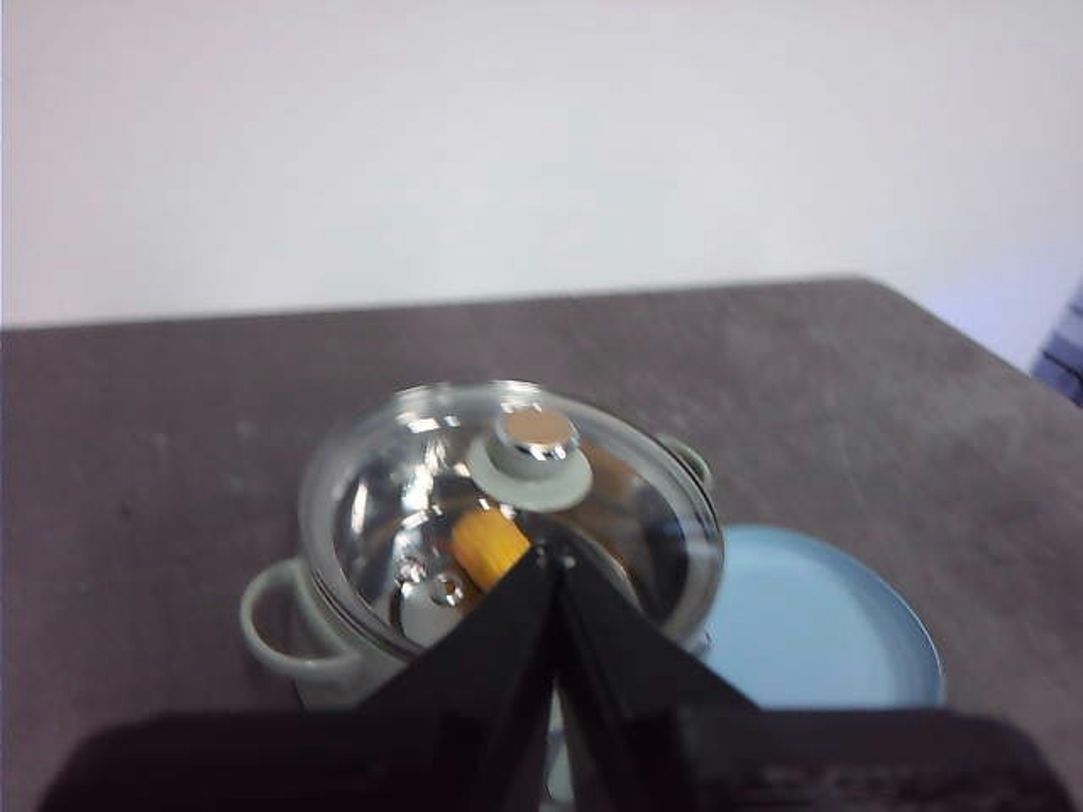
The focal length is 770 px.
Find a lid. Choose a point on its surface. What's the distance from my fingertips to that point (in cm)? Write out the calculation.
Where the fingertips would meet: at (553, 562), depth ≈ 13.3 cm
Lid: at (516, 449), depth ≈ 39.4 cm
Ahead = object depth - fingertip depth = 39.4 - 13.3 = 26.1 cm
Right of the fingertips ≈ -1.9 cm
Down from the fingertips ≈ -0.5 cm
Straight-line distance = sqrt(ahead^2 + right^2 + down^2) = sqrt(26.1^2 + (-1.9)^2 + (-0.5)^2) = 26.2 cm
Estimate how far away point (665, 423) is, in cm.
77.8
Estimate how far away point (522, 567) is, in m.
0.117
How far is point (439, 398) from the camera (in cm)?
50.9
